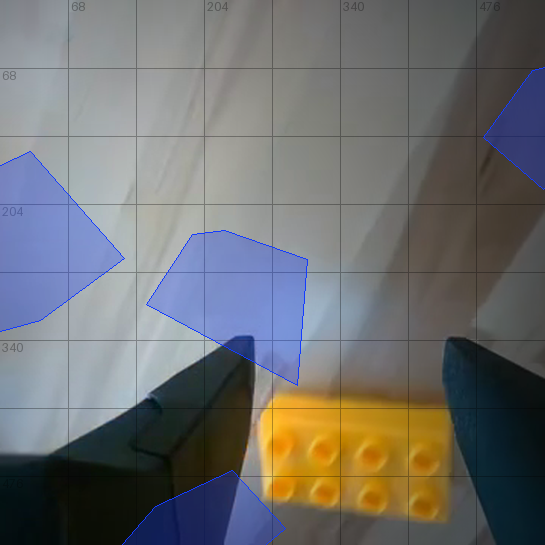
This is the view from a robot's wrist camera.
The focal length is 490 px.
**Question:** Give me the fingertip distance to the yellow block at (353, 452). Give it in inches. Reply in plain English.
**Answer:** The straight-line distance between the gripper tips and the yellow block at (353, 452) is 2.5 in.

